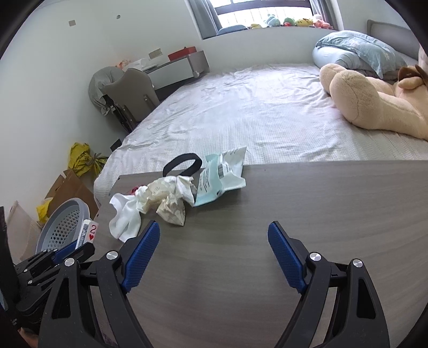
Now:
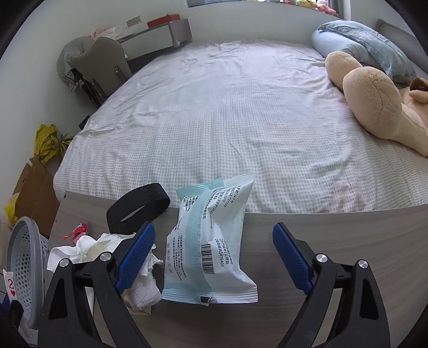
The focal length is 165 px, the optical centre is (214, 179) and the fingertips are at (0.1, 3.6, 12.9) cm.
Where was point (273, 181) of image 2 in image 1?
[273, 166]
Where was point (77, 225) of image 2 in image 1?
[132, 187]
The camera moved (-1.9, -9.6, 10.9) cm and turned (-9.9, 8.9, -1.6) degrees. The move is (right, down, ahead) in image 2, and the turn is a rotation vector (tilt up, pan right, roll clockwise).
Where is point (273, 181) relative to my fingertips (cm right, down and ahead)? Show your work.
Match in image 1: (273, 166)
Lens distortion: small
Corrected for the turn = (273, 166) rotated by (9.9, -8.9, 1.6) degrees = (247, 139)
Disparity in y = 139 − 181 = -42 px
Pixels from centre = 139 − 179 = -40 px
Depth = (focal length × move down − pixels from centre × move ahead) / disparity = (165 × (-9.6) − (-40) × 10.9) / (-42) = (-1584 − (-436)) / (-42) = -1148 / (-42) = 27.3 cm
Right of the camera ≈ 10.4 cm
Down from the camera ≈ 0.5 cm
From the fingertips = (right, down, depth) − fingertips = (10.4, 0.5, 27.3) − (0.1, 3.6, 12.9) = (10.3, -3.1, 14.4) cm
Would the fingertips close on that exact spot? no
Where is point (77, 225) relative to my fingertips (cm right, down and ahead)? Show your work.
Match in image 1: (132, 187)
Lens distortion: too large to triangulate
Depth ≈ 16.3 cm
Right of the camera ≈ -19.1 cm
Down from the camera ≈ 6.4 cm
From the fingertips = (right, down, depth) − fingertips = (-19.1, 6.4, 16.3) − (0.1, 3.6, 12.9) = (-19.2, 2.8, 3.4) cm
Would the fingertips close on that exact spot? no
